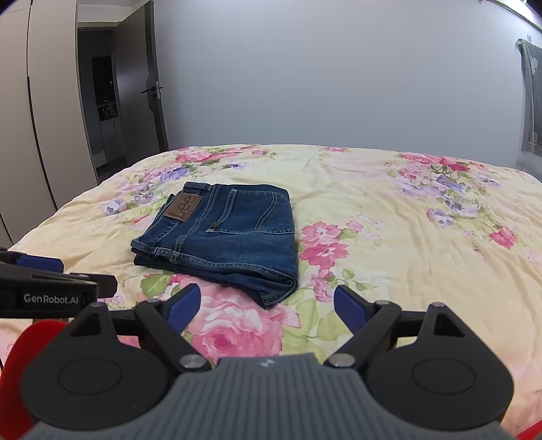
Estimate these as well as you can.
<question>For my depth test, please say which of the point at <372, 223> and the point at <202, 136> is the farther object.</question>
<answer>Probably the point at <202, 136>.</answer>
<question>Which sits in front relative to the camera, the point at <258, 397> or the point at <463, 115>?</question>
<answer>The point at <258, 397>.</answer>
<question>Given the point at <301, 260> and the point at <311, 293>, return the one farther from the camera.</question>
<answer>The point at <301, 260>, I'd say.</answer>
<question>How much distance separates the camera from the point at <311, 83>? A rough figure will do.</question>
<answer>I'd say 1725 millimetres.</answer>
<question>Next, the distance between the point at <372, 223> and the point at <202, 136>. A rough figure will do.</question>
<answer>It's about 2205 millimetres.</answer>
